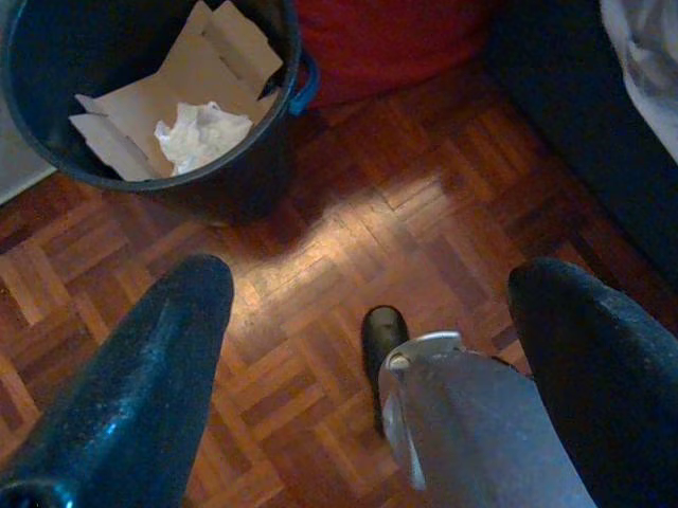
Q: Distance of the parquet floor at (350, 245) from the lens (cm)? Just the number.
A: 62.6
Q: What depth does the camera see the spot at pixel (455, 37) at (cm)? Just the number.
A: 57.4
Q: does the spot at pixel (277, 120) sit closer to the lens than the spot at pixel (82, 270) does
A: Yes
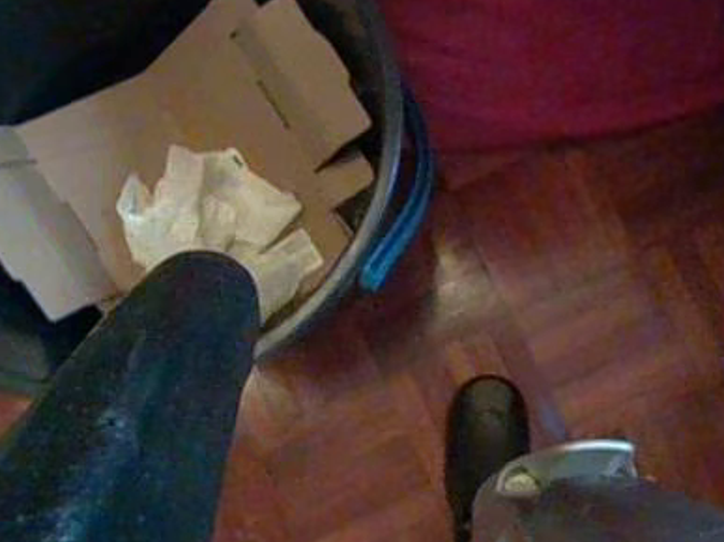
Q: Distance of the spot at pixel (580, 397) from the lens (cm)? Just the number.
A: 58.2
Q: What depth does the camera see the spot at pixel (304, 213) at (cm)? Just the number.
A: 43.0
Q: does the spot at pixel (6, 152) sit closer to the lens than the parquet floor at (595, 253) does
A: Yes
